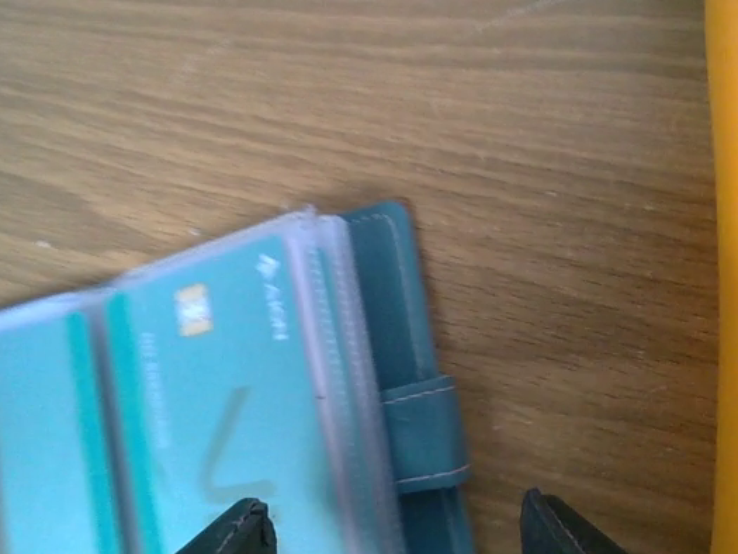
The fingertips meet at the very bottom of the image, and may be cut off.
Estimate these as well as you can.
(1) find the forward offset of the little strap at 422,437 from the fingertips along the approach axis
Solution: 0.022 m.
